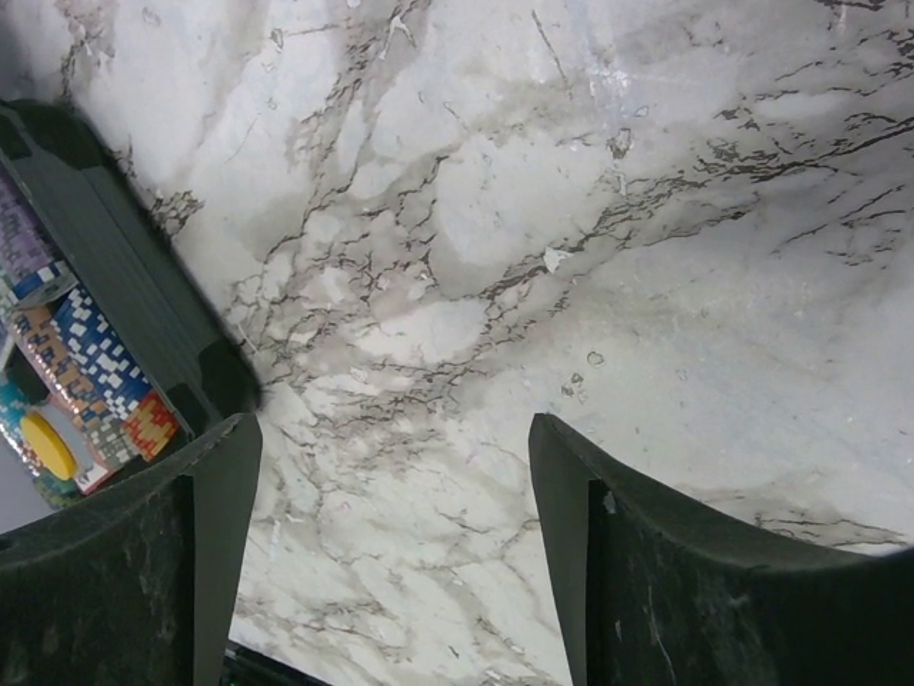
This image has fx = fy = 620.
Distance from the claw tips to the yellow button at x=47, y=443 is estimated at 0.34 meters.
